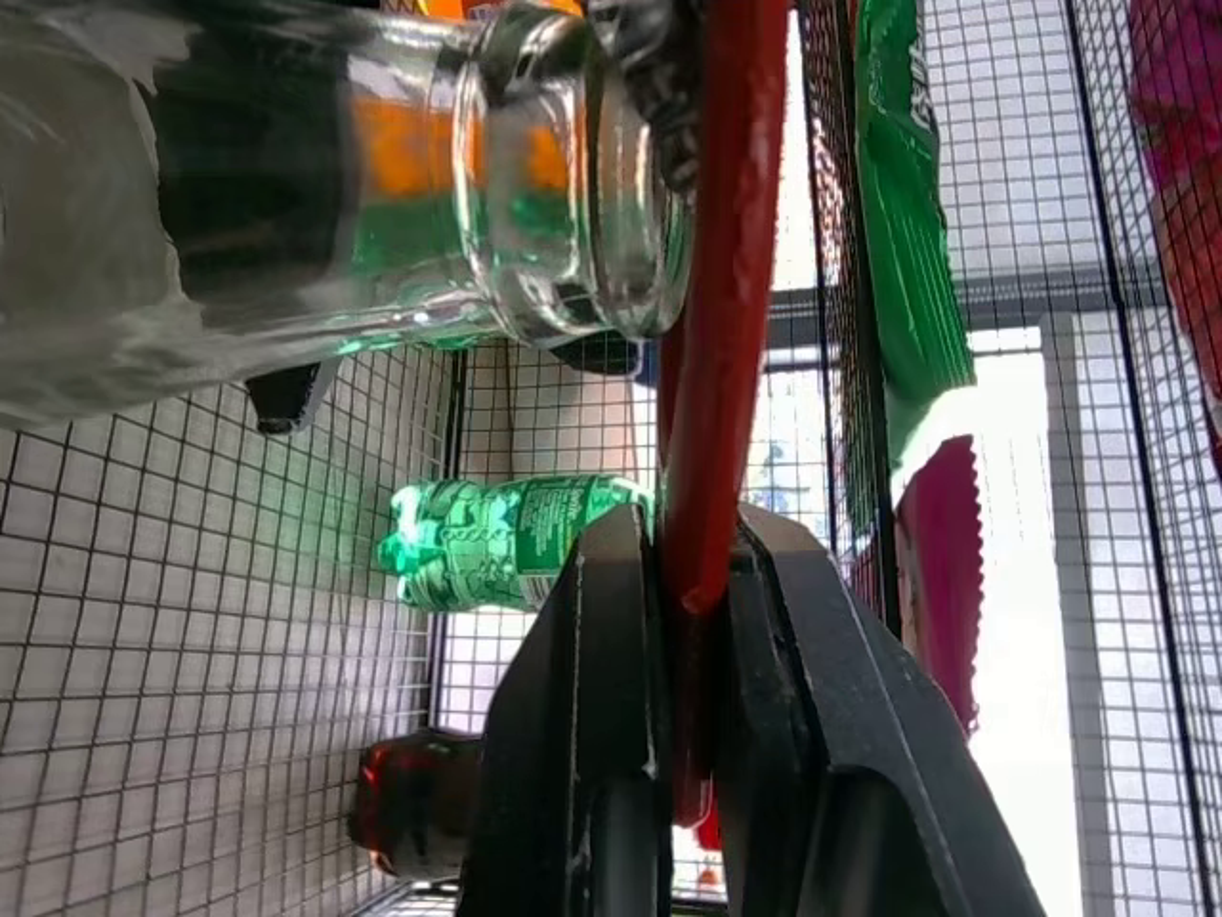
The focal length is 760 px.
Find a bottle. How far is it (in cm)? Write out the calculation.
Location: (468, 545)
Opposite edges: (514, 482), (514, 606)
Span in pixels = 606 - 482 = 124 px
Actual span ~ 5.3 cm
Distance = focal length * actual span / span in pixels = 760 * 5.3 / 124 = 32.5 cm
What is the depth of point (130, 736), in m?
0.221
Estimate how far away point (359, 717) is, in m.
0.345
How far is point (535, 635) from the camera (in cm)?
6.8
